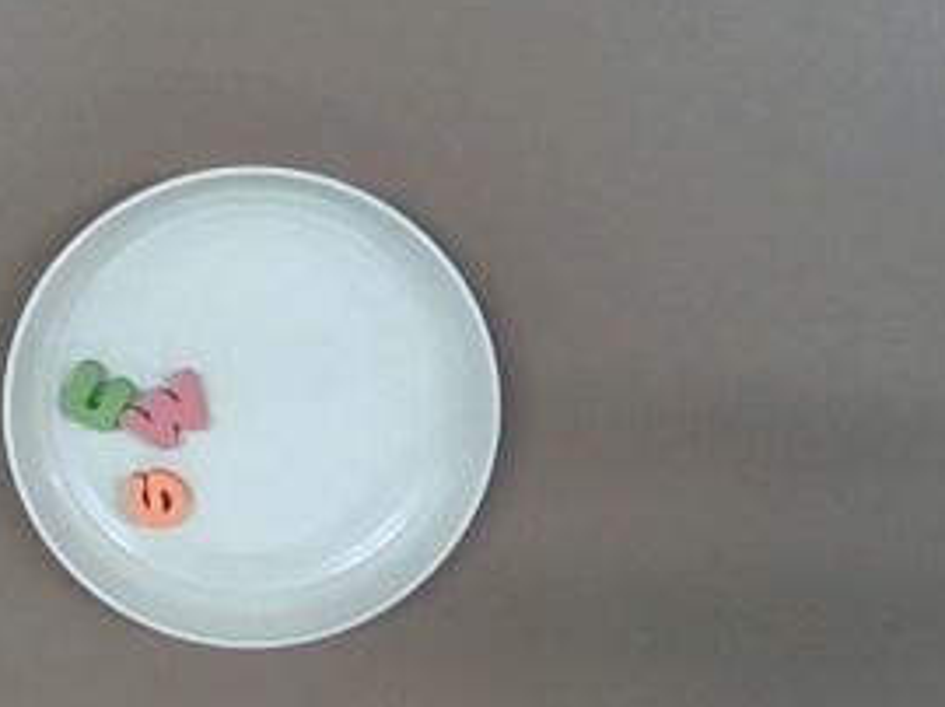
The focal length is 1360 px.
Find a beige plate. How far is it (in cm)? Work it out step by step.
Location: (337, 288)
Endpoints: (1, 409), (502, 409)
Apparent size = 502 - 1 = 501 px
Physical size ≈ 20.0 cm
Depth = focal length · physical size / apparent size = 1360 · 20.0 / 501 = 54.3 cm
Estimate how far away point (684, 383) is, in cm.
56.4
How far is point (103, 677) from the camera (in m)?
0.594
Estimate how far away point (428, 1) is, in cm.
52.9
